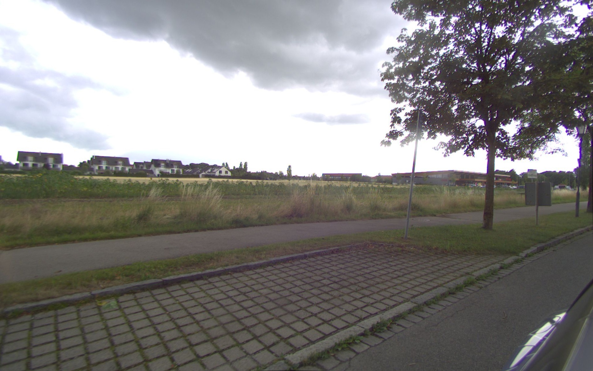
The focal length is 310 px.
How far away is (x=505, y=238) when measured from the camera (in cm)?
741

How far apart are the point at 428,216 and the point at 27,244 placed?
42.7 feet

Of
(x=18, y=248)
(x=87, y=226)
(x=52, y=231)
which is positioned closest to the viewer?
(x=18, y=248)

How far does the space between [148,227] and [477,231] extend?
27.7 feet

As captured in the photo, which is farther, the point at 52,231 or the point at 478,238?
the point at 478,238

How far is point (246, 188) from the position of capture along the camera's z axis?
29.0 metres

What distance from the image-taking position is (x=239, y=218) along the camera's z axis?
29.1 feet

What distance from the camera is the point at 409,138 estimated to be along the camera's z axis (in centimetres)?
994

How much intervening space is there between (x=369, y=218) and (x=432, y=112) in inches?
177

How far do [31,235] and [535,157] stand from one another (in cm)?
2430

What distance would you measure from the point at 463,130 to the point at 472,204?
9.55m

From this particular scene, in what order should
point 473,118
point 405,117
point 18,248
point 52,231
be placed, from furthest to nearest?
point 473,118, point 405,117, point 52,231, point 18,248

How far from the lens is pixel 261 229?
316 inches

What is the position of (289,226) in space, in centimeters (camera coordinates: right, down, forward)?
(-8, 120, 863)

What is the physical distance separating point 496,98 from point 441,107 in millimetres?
3326

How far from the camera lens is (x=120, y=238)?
651cm

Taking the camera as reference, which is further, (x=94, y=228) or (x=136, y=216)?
(x=136, y=216)

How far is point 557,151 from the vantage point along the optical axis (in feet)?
59.2

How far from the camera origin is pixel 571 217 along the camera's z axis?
12.4 metres

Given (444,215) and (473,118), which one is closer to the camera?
(473,118)

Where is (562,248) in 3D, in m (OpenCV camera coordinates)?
(6.34, 1.49, 7.19)

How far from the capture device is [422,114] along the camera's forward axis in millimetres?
8734

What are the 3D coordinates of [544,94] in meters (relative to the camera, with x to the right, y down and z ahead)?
(7.27, -2.42, 8.86)
